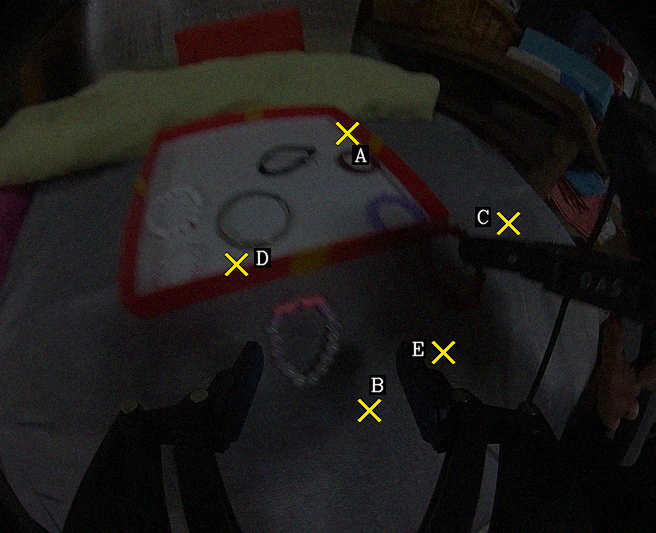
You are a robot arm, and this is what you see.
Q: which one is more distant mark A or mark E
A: mark A
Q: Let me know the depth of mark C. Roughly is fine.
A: about 27 cm
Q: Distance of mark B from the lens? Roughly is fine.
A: about 13 cm
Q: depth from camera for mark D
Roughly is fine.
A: about 18 cm
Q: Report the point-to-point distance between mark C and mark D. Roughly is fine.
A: about 33 cm
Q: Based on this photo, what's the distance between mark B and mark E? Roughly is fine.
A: about 7 cm
